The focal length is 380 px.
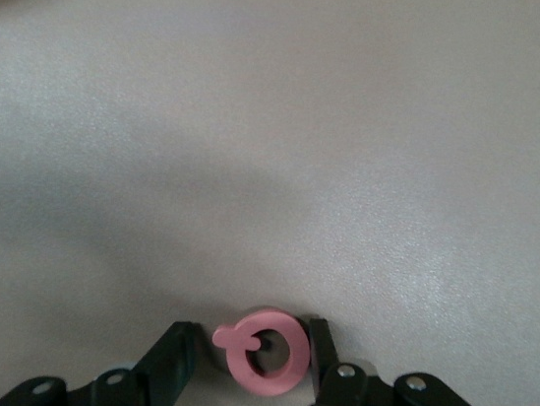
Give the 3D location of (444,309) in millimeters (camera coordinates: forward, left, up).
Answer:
(158, -73, -45)

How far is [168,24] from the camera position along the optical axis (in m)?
0.16

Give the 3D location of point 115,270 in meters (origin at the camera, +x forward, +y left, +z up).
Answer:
(0.154, 0.062, -0.027)

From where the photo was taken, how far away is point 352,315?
15.7 centimetres

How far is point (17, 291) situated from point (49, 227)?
1.11 inches

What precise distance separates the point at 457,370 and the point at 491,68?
0.13 meters

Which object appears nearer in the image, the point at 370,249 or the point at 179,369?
the point at 179,369

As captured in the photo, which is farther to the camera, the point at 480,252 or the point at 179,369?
the point at 480,252

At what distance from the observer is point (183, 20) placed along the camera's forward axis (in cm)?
16.1

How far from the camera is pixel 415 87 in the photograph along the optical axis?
163 mm

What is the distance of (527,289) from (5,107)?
23.2 centimetres

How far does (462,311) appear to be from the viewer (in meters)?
0.16

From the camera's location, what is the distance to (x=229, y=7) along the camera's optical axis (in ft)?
0.53

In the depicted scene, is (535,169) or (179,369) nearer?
(179,369)

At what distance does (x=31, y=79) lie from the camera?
6.20 inches

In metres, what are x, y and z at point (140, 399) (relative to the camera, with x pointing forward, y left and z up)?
(0.103, 0.035, -0.053)

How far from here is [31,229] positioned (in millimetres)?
154

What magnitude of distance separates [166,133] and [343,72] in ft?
0.26

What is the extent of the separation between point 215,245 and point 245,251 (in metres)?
0.01

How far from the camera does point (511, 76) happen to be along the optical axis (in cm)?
16.5

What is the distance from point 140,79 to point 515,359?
19.7 cm
